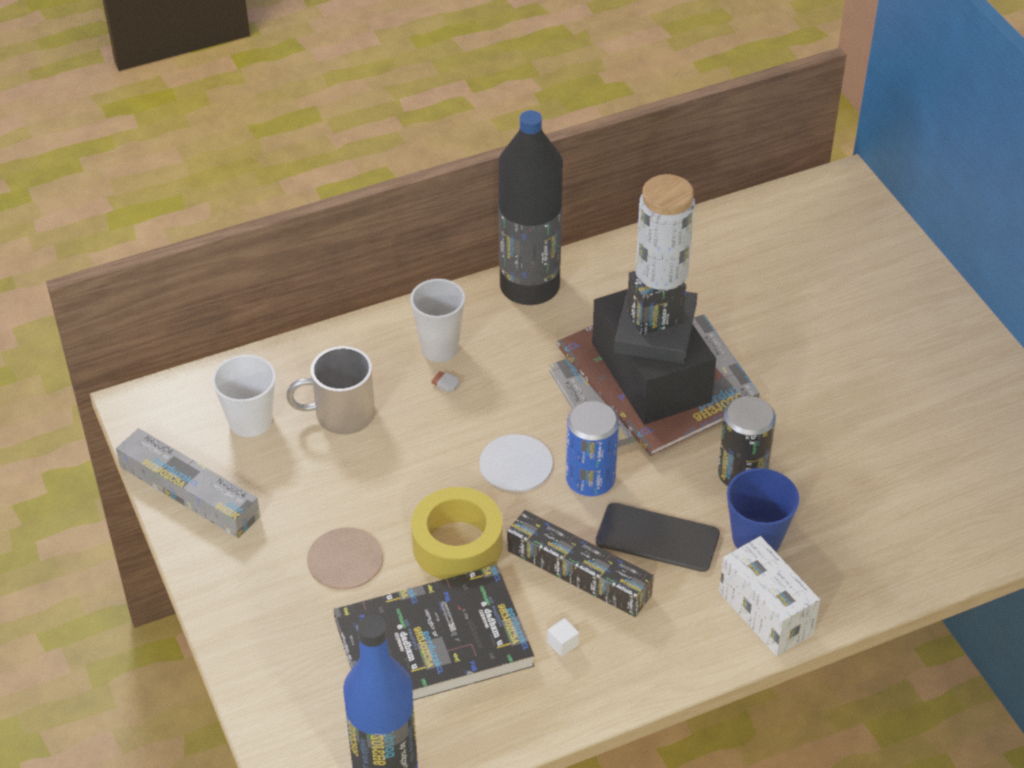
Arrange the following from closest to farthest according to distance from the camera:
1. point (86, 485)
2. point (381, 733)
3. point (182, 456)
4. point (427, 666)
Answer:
point (381, 733), point (427, 666), point (182, 456), point (86, 485)

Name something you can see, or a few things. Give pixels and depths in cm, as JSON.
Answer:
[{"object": "phone", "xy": [657, 537], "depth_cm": 250.9}, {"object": "block", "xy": [563, 637], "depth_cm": 238.2}]

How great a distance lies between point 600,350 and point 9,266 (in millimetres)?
1589

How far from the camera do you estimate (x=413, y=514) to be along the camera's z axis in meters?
2.484

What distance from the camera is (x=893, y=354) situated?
2735mm

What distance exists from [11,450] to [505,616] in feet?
4.659

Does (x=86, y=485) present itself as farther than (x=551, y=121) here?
No

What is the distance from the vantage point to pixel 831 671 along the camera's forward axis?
3.181 metres

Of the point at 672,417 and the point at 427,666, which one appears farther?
the point at 672,417

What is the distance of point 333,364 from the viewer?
264.5 centimetres

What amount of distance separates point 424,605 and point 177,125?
1.964 m

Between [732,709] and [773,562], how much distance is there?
2.607 feet

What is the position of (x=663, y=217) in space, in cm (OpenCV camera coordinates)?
(18.8, -20.7, 243.1)

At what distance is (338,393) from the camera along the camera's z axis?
2.578 m

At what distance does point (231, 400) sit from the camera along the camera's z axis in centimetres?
256.6

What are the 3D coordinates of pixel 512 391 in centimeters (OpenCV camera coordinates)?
(0.1, 1.0, 269.0)

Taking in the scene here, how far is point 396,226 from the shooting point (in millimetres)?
2850

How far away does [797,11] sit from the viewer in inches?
171.72
